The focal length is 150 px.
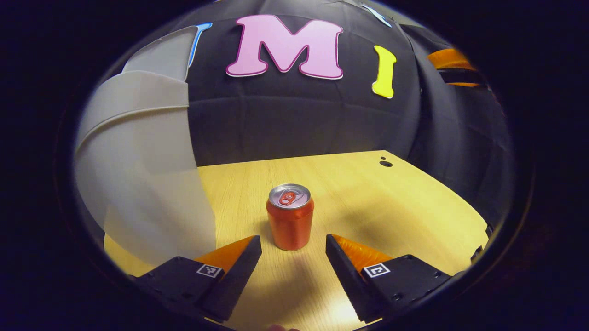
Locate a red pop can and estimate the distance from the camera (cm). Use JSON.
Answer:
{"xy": [290, 216], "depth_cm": 17.3}

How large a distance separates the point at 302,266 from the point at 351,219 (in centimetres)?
15.7

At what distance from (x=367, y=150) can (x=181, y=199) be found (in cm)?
69.2

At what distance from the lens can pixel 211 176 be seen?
421 mm

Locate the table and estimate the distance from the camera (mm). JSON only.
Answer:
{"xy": [368, 193], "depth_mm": 360}

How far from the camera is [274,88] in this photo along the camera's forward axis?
1.203 ft

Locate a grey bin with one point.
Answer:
[138,174]

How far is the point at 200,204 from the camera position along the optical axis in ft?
0.660

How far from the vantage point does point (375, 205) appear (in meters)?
0.316

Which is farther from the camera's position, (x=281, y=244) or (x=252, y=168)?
(x=252, y=168)

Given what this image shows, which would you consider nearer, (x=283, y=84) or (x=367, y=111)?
(x=283, y=84)

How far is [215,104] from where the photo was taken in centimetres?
34.4

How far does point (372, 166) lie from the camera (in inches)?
19.72

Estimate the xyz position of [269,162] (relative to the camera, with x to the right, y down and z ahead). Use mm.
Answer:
(-88, -33, 520)

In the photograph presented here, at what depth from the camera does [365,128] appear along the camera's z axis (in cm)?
53.6

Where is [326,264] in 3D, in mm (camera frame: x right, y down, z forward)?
(52, 175, 191)

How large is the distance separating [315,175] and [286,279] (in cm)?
33.4

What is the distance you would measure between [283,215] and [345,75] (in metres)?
0.503

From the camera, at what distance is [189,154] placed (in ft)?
0.604
